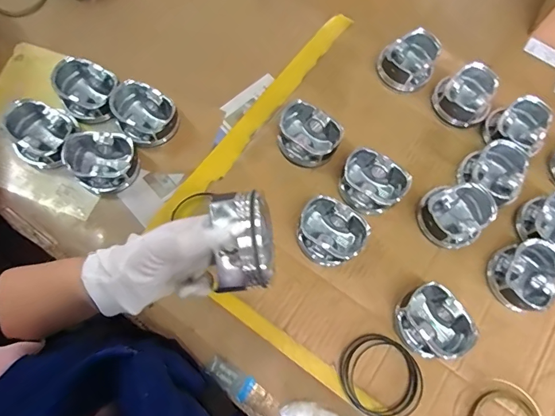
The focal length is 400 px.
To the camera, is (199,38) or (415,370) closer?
(415,370)

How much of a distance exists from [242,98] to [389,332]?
39.0 cm

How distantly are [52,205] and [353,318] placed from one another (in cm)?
41.6

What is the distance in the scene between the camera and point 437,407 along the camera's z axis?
0.483 metres

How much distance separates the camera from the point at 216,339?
49.4cm

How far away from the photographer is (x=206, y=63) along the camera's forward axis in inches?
28.76

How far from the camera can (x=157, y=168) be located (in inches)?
22.29

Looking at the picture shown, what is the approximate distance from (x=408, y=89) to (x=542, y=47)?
0.862ft

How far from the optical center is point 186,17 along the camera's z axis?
0.674m

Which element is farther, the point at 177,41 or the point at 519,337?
the point at 177,41

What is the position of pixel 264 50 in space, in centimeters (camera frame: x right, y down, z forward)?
(-2.5, -30.2, 76.2)

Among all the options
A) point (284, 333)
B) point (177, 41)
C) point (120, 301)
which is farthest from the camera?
point (177, 41)

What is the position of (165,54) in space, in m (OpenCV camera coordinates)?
(-0.198, -0.271, 0.700)

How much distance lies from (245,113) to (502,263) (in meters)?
0.408

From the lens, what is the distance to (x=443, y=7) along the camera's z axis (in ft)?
2.610

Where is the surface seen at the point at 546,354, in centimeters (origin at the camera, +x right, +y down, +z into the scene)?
(34.0, 18.5, 51.3)

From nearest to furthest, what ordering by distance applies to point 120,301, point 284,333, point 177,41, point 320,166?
point 120,301 → point 284,333 → point 320,166 → point 177,41

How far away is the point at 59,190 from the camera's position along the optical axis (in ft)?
1.727

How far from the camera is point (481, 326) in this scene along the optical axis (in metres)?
0.518

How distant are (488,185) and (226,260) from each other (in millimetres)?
424

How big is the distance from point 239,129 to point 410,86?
272 millimetres

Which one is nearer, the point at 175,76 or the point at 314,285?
the point at 314,285

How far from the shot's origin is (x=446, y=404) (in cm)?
48.5
